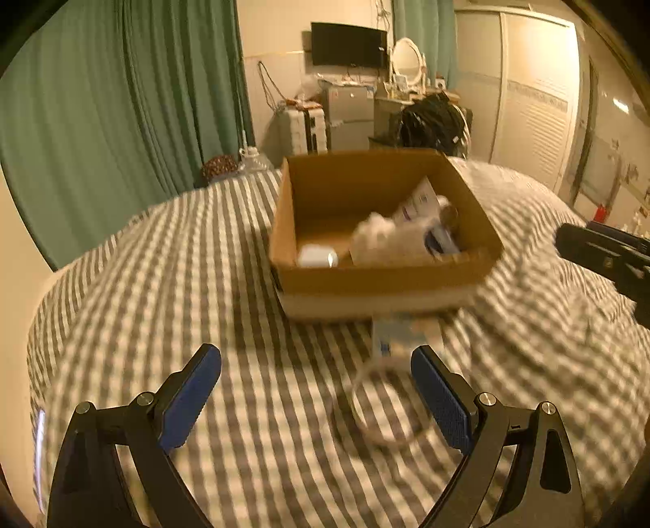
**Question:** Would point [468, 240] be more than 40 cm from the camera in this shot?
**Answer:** No

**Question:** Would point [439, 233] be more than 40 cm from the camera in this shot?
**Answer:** No

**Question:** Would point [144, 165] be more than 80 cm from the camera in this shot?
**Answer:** Yes

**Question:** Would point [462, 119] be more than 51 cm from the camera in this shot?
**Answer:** Yes

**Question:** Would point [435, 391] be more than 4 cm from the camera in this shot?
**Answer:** Yes

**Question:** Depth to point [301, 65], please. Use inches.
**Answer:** 59.1

